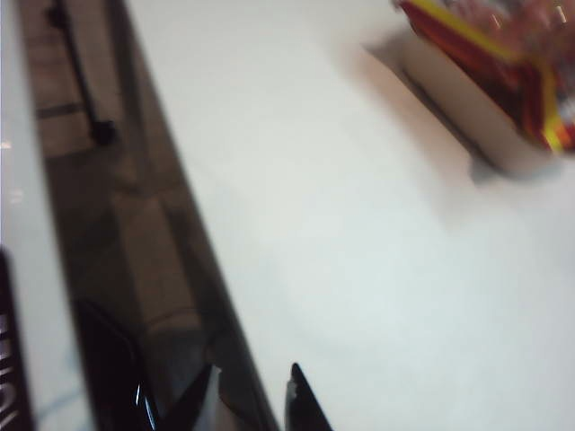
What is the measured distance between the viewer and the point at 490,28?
27.6 cm

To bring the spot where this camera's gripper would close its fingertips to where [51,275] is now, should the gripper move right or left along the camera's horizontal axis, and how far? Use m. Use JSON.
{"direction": "left", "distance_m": 0.121}

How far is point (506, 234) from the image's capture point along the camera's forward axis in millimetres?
297

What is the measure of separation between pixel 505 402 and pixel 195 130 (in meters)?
0.258

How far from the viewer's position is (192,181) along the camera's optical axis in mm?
266

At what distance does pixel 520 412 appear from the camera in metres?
0.235

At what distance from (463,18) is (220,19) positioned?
19.2cm

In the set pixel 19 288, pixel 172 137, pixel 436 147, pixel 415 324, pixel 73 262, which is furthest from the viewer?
pixel 73 262

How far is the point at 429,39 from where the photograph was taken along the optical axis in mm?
306

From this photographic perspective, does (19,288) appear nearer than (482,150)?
Yes

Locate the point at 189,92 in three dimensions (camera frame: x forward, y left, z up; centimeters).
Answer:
(30.1, 7.6, 8.9)

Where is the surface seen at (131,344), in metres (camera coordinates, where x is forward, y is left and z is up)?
(0.892, 0.350, -0.283)

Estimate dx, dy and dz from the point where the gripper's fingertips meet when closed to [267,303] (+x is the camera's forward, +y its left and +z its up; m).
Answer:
(0.141, 0.006, -0.015)

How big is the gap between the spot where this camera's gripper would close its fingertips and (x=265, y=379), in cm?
13.1

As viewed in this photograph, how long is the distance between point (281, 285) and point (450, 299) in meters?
0.110

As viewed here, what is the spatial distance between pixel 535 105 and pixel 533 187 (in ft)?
0.269

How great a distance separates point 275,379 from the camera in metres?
0.218

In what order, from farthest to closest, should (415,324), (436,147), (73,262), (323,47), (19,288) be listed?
(73,262)
(323,47)
(436,147)
(415,324)
(19,288)

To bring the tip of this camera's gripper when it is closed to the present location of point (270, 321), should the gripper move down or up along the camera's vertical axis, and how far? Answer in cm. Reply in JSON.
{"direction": "down", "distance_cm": 2.4}

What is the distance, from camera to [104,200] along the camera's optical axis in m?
1.054

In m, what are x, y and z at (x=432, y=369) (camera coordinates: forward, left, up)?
(0.237, -0.081, -0.090)

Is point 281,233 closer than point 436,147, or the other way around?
point 281,233

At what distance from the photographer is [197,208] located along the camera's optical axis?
259mm

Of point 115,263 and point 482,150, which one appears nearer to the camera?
point 482,150

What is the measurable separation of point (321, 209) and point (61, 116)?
44.31 inches

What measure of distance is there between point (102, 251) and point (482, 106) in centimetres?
93.2

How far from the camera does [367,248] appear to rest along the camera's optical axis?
0.880ft
